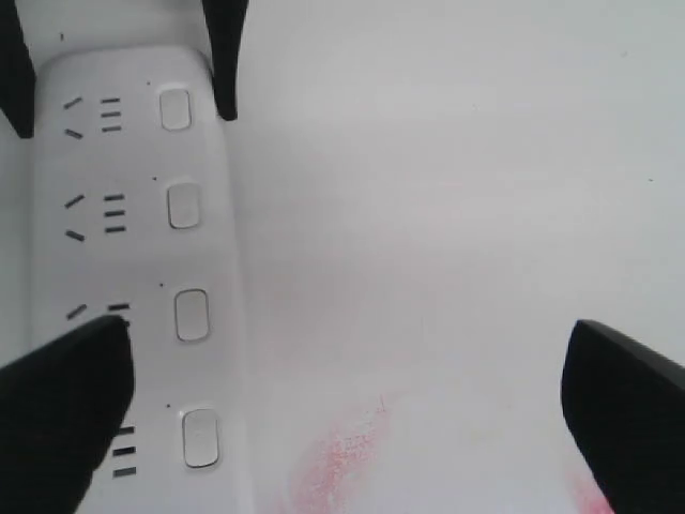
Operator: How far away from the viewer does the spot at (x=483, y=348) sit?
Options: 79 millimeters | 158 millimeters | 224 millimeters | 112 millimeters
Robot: 224 millimeters
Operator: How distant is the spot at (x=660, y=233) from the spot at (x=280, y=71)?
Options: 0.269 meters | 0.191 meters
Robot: 0.191 meters
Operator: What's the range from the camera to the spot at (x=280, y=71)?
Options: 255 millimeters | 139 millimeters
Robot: 255 millimeters
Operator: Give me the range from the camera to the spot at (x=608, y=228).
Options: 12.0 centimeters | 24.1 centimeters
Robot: 24.1 centimeters
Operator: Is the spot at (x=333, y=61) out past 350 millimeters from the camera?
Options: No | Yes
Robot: No
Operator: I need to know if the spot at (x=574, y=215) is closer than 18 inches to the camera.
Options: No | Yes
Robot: Yes
